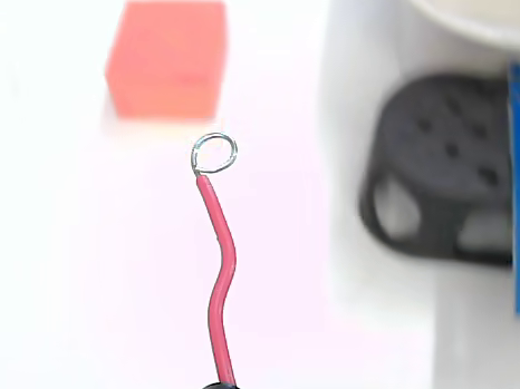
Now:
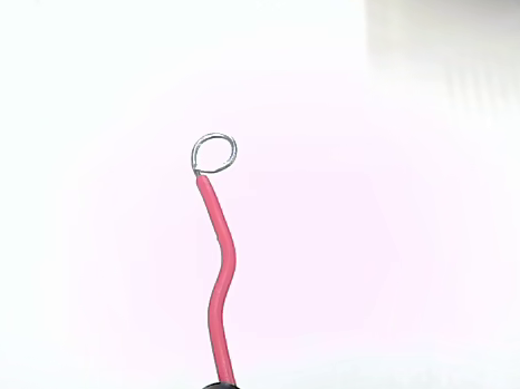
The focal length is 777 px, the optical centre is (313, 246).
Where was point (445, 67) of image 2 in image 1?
out of view
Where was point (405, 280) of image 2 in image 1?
out of view
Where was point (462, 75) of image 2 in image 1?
out of view
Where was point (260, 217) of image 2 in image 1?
out of view
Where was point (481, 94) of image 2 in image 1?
out of view
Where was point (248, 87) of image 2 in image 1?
out of view
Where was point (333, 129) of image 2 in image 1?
out of view
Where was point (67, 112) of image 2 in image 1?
out of view
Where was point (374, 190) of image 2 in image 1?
out of view
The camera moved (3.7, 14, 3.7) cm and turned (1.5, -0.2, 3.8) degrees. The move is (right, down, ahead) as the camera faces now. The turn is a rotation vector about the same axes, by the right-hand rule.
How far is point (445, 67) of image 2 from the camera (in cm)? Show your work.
Match in image 1: out of view, so can't triangulate
Depth by eye ≈ 28.7 cm
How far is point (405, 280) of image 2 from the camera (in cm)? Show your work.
Match in image 1: out of view, so can't triangulate
Depth by eye ≈ 25.0 cm
